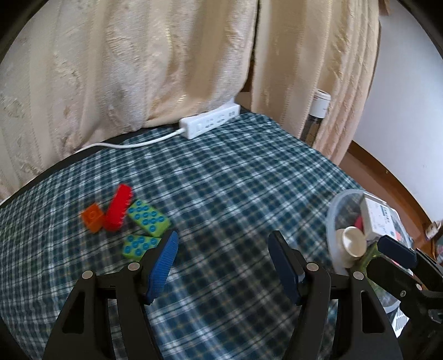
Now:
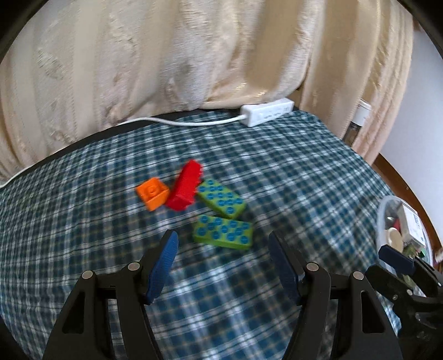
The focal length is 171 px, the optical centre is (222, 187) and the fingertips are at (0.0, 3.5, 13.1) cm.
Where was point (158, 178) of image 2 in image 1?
[100, 203]
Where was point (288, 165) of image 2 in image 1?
[222, 174]
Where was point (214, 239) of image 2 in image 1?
[137, 256]
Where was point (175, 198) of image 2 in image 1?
[107, 221]
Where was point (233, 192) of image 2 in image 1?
[158, 211]
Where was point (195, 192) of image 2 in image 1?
[126, 213]
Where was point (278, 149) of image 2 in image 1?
[214, 159]
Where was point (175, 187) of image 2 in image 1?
[109, 211]
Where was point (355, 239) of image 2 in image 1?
[299, 245]
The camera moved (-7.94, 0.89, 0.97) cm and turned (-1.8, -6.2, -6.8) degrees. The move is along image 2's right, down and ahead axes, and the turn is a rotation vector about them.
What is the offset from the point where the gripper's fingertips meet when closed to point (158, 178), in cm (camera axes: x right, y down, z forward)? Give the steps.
Same point in image 1: (100, 203)
Lens distortion: too large to triangulate
Depth by eye ≈ 24.0 cm
Right of the camera ≈ -9.3 cm
Down from the camera ≈ -1.3 cm
From the fingertips = (right, down, depth) - fingertips = (-9.3, -1.3, 24.0) - (0.0, 3.5, 13.1) = (-9.3, -4.8, 10.9) cm
If I closed now, would that point be between the fingertips? no
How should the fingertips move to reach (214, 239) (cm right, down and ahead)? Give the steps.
Same point in image 1: (137, 256)
Lens distortion: too large to triangulate
Depth by eye ≈ 17.0 cm
Right of the camera ≈ -0.8 cm
Down from the camera ≈ 5.4 cm
From the fingertips = (right, down, depth) - fingertips = (-0.8, 5.4, 17.0) - (0.0, 3.5, 13.1) = (-0.8, 1.9, 3.9) cm
If I closed now, would that point be between the fingertips? no
